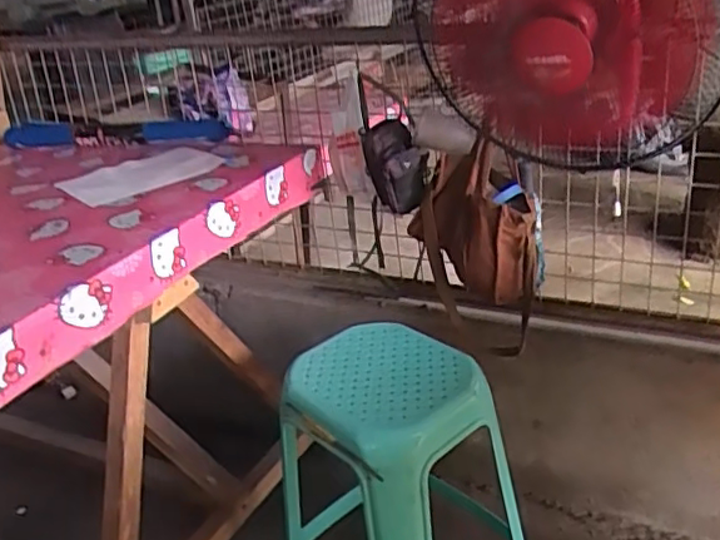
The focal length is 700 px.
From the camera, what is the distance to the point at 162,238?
1172mm

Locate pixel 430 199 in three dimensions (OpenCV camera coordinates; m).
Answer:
(0.143, -0.143, 1.422)

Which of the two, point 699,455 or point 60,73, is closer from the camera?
point 699,455

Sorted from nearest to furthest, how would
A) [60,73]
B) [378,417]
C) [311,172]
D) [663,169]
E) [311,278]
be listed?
1. [378,417]
2. [663,169]
3. [311,172]
4. [311,278]
5. [60,73]

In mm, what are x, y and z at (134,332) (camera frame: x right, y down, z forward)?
(-391, 109, 1260)

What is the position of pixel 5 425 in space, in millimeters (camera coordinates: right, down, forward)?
(-869, 382, 1808)

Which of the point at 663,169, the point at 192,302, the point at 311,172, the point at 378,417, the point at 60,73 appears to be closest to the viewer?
the point at 378,417

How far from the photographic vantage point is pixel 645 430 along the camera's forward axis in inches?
57.40

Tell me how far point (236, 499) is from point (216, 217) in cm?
59.9

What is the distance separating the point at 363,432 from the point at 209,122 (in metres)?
1.183

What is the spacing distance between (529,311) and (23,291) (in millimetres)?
934

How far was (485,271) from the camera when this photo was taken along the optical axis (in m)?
1.337

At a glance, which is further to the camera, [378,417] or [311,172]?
[311,172]

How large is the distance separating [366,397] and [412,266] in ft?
1.738

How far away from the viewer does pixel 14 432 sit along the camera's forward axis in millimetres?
1799

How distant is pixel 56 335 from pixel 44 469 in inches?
43.38

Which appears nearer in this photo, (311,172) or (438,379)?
(438,379)

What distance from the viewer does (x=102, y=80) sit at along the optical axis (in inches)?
76.86

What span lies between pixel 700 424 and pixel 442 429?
0.647 m

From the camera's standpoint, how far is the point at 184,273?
1.231m

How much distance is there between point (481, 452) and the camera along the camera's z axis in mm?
1638

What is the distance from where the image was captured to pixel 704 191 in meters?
1.229

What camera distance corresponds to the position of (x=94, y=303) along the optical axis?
1061 millimetres
